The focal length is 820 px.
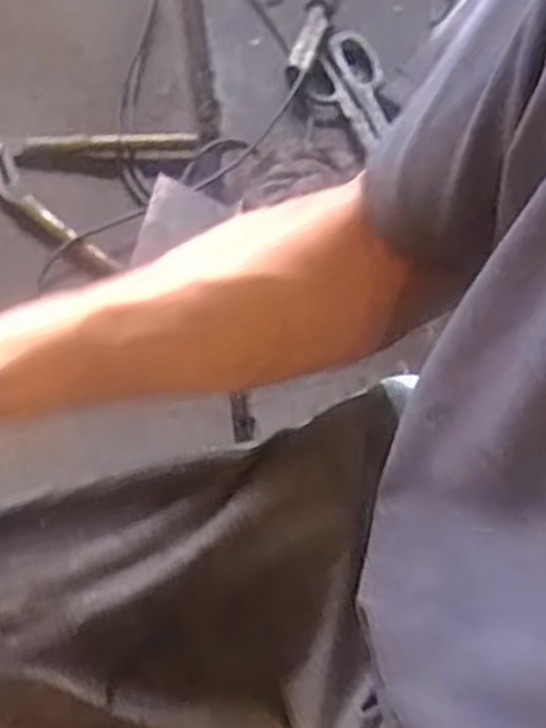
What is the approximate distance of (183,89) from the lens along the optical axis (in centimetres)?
91.7

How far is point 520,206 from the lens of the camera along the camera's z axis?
295 mm

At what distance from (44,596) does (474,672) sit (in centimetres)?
18.0

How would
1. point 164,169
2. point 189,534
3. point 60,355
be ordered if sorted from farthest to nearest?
point 164,169
point 189,534
point 60,355

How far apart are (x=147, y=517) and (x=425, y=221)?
0.174 meters

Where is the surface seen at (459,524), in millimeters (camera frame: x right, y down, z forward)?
(78, 69, 352)

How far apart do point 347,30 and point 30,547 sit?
0.749 metres

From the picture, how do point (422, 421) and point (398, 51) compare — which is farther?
point (398, 51)

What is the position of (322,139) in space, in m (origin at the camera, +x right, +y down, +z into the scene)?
(0.046, -0.224, 0.891)

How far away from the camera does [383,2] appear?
0.950 metres

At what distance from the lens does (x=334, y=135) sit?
0.899 metres

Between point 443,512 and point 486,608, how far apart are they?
4.6 centimetres

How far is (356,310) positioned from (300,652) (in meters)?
0.169

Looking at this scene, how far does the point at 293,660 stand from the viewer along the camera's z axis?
0.400 meters

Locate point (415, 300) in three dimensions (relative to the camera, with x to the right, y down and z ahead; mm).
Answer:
(64, -27, 396)

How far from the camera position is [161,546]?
0.361 metres

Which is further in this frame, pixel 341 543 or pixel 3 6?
pixel 3 6

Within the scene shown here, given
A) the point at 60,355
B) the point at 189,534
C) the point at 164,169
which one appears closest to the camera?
the point at 60,355

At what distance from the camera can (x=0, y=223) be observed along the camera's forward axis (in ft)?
2.716

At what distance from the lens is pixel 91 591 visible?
0.343 m

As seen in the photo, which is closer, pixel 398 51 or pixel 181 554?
pixel 181 554

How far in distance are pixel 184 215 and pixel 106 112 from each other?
6.94 inches

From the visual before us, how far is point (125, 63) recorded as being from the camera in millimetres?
936
